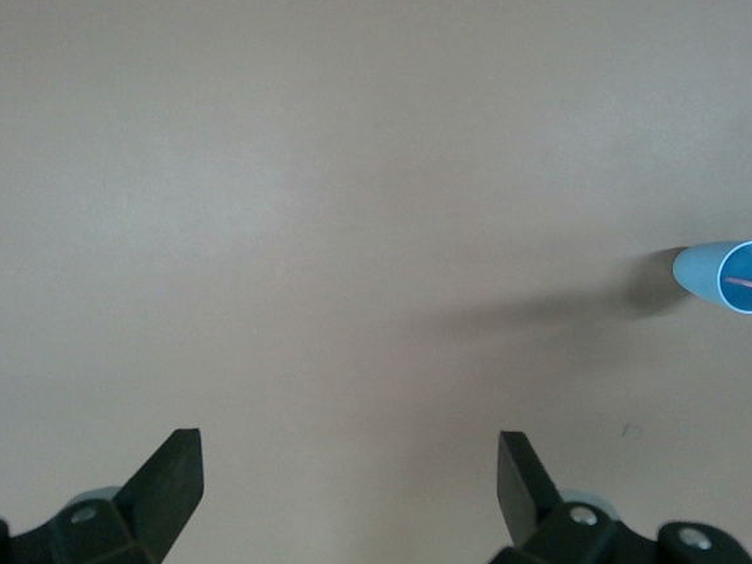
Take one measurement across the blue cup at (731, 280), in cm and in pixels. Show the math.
Physical span ~ 7.5 cm
Edges: (731, 241), (731, 309)
Span in pixels = 309 - 241 = 68 px
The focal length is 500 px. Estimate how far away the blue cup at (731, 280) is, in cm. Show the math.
Depth = focal length * physical span / span in pixels = 500 * 7.5 / 68 = 55.1 cm
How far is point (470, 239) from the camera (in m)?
0.62
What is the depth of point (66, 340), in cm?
63.3
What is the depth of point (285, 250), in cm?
62.4
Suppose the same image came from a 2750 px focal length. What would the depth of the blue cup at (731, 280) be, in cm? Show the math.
Depth = focal length * physical span / span in pixels = 2750 * 7.5 / 68 = 303.3 cm
